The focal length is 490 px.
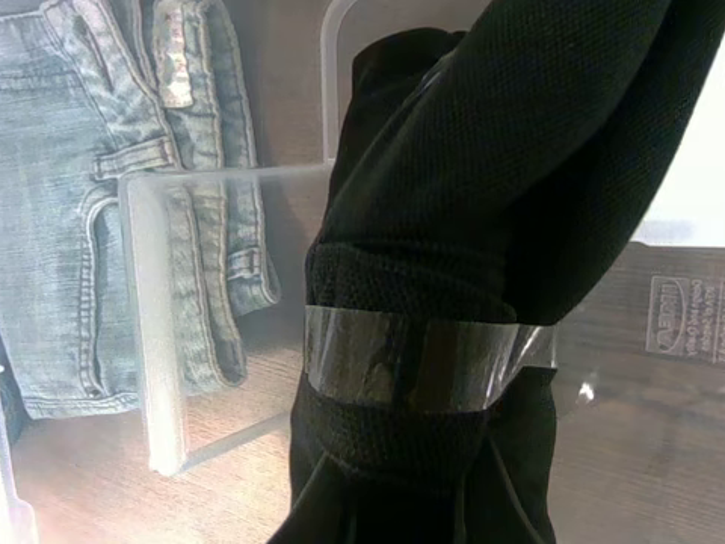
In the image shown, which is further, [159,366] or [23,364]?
[23,364]

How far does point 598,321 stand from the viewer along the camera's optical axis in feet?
0.555

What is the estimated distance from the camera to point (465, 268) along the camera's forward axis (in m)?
0.070

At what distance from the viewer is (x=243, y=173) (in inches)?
9.18

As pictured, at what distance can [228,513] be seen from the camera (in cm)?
29.1

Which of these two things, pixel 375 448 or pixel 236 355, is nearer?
pixel 375 448

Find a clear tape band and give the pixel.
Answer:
(413,363)

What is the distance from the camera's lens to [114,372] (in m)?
0.261

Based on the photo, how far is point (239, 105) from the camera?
0.232 metres

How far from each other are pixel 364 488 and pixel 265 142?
19.7 cm

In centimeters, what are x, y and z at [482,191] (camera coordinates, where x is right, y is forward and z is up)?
(1.8, 7.1, 1.2)

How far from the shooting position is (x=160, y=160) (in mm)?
234

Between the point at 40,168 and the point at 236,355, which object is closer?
the point at 236,355

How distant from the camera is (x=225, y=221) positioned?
0.763ft

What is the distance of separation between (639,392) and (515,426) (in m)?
0.073

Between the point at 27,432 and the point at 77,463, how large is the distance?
6.6 centimetres

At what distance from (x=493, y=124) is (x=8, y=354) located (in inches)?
13.17

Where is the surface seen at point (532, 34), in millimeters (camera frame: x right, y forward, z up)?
(24, 69, 34)
